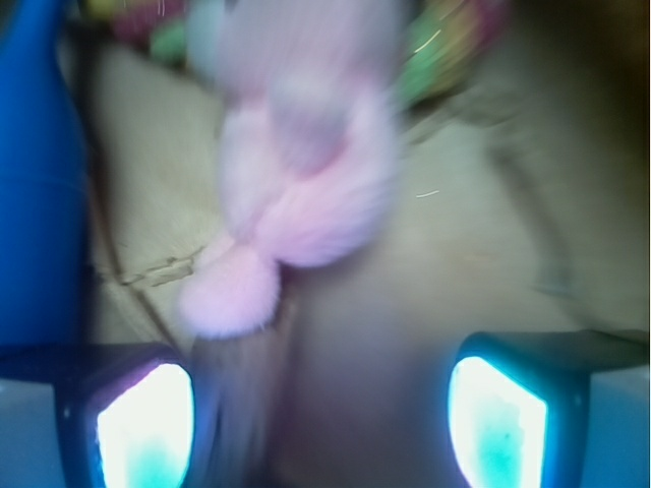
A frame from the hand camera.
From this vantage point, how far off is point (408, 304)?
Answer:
It's 91 millimetres away.
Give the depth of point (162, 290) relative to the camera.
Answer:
It's about 87 millimetres away.
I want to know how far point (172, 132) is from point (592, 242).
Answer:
126 millimetres or so.
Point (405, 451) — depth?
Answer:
87 millimetres, roughly.
